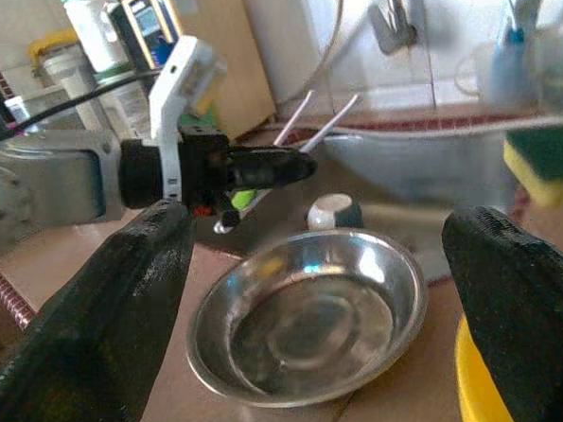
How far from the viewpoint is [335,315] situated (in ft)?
0.802

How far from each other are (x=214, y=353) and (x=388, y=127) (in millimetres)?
433

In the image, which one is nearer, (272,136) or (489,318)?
(489,318)

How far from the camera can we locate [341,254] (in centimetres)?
27.0

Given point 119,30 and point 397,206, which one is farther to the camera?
point 119,30

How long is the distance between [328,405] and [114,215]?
16.9 cm

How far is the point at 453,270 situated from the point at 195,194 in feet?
0.653

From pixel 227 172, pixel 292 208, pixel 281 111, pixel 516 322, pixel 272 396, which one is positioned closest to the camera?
pixel 516 322

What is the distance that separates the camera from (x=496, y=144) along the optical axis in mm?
446

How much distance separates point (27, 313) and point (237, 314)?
0.257 m

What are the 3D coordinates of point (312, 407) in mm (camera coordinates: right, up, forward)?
(16, -100, 196)

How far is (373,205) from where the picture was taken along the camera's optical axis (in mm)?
625

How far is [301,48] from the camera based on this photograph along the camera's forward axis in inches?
26.66

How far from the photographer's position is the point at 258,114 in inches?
28.18

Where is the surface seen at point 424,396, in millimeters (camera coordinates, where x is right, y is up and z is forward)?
(68, -88, 181)

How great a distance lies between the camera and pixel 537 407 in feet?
0.217

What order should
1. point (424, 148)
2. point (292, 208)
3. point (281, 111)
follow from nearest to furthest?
point (424, 148), point (292, 208), point (281, 111)

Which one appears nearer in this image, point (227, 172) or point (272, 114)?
point (227, 172)

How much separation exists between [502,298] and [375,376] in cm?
11.0

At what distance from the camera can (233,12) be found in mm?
658

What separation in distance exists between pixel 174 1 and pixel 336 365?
577 mm

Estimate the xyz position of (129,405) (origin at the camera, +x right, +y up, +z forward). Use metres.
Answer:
(-0.027, -0.034, 0.068)

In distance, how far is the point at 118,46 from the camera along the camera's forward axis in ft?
2.653
